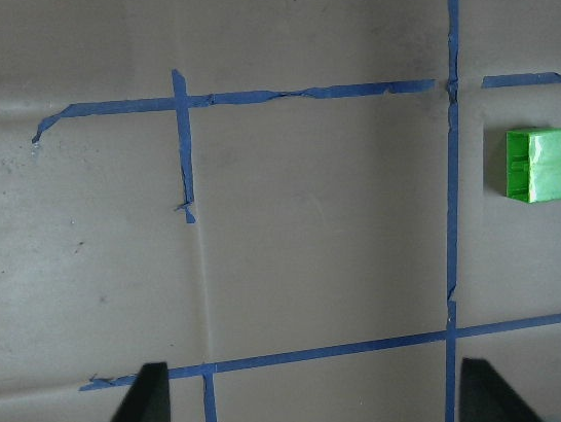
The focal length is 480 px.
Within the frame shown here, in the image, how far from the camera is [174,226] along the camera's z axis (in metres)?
0.410

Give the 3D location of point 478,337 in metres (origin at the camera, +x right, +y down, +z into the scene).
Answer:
(0.197, 0.125, 0.481)

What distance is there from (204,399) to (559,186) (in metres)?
0.374

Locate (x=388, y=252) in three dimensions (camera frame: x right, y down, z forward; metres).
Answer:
(0.101, 0.039, 0.446)

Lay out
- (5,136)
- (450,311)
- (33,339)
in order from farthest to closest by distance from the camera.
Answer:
(450,311) → (33,339) → (5,136)

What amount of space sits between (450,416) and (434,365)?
62mm

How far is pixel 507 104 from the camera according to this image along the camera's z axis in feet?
1.423

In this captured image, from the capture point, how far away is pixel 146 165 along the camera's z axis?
1.299ft

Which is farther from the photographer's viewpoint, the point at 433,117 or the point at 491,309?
the point at 491,309

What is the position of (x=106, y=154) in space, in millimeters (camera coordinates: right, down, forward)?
(-143, -46, 389)

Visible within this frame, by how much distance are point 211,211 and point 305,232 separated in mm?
86

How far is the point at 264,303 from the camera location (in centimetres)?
43.8

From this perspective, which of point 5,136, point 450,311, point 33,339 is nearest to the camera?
point 5,136

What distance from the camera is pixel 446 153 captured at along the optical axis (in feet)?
1.427

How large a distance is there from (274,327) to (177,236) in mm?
124

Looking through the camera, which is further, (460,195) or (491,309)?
(491,309)

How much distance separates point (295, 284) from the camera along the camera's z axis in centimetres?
43.9

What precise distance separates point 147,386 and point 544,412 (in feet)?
1.718

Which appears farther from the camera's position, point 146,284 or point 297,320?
point 297,320

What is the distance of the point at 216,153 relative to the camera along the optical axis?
403 mm

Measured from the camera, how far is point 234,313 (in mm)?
435

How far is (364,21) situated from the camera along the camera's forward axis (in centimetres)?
39.9

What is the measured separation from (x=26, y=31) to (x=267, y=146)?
0.207m
